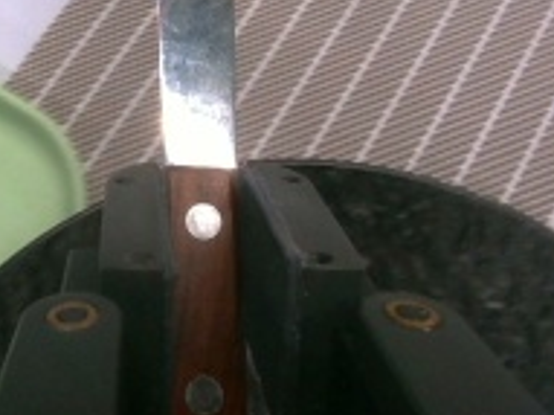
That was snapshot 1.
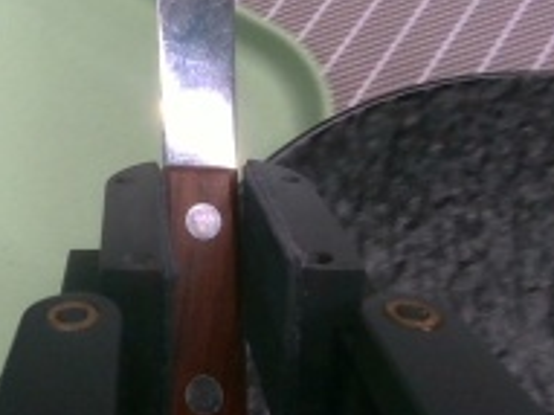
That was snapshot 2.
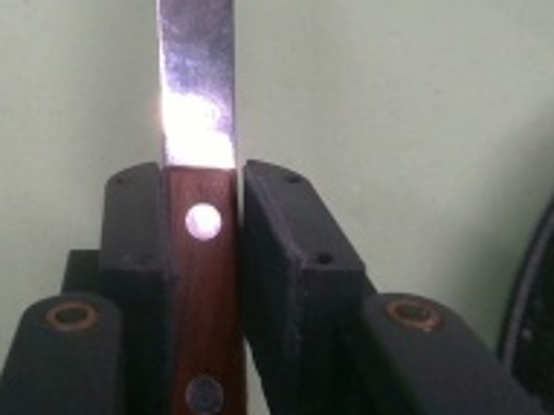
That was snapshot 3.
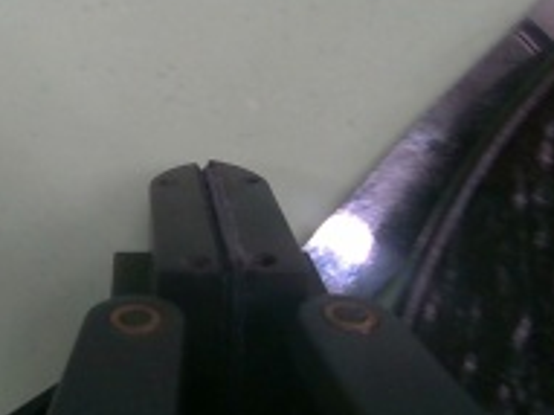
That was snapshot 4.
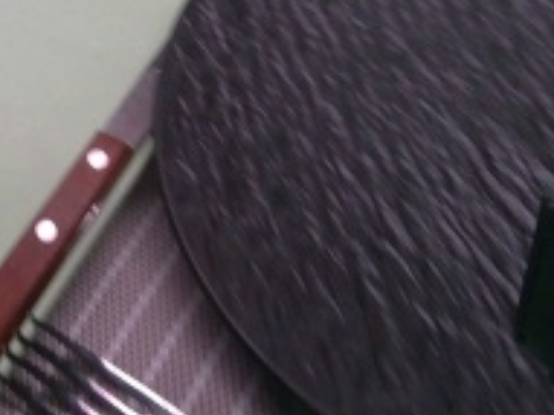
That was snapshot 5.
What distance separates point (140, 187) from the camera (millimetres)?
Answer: Approximately 197 millimetres
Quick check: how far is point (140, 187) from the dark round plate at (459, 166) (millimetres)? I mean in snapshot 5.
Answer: Approximately 93 millimetres
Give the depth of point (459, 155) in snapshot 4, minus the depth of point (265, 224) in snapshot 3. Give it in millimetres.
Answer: 31 millimetres
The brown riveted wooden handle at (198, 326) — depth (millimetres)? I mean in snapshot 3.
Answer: Approximately 91 millimetres
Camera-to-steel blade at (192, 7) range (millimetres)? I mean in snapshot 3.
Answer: Approximately 100 millimetres
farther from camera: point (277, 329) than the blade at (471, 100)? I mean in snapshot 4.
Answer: No
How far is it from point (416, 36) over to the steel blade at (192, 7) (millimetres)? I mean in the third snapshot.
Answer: Approximately 84 millimetres
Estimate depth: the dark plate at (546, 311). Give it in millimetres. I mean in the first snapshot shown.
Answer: Approximately 157 millimetres
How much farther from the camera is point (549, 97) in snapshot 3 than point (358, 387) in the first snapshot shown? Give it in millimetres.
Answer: 92 millimetres
